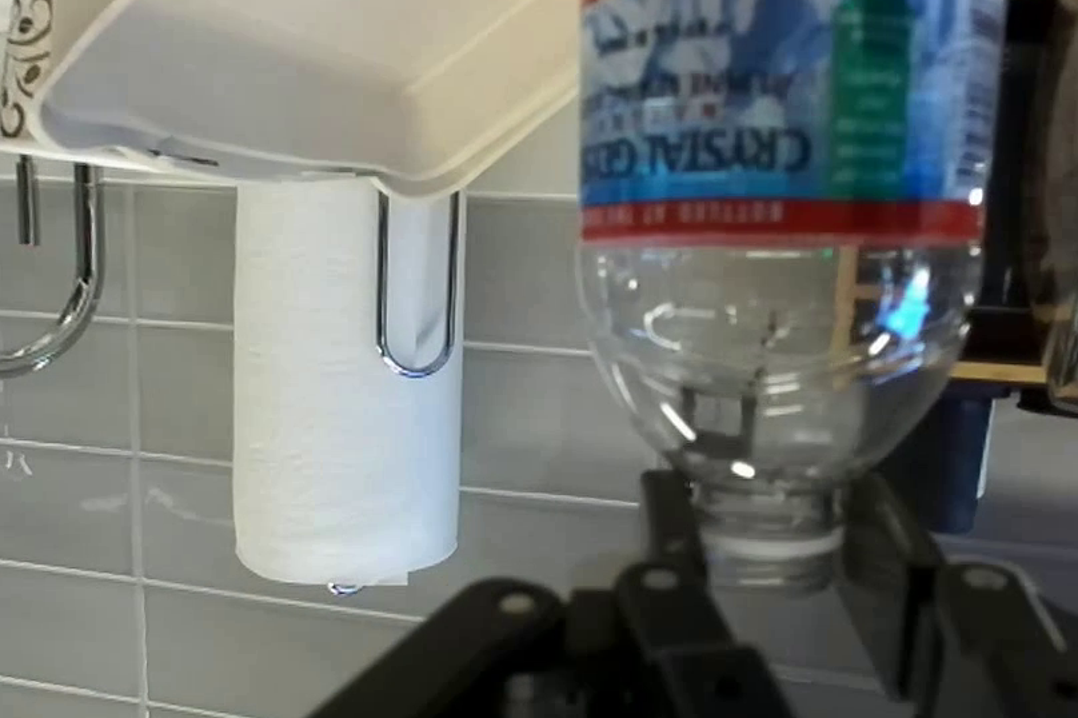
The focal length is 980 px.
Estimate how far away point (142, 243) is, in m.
0.720
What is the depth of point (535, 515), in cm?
67.8
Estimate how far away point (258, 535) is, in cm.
53.5
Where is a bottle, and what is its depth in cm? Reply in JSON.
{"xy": [789, 120], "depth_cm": 12.8}
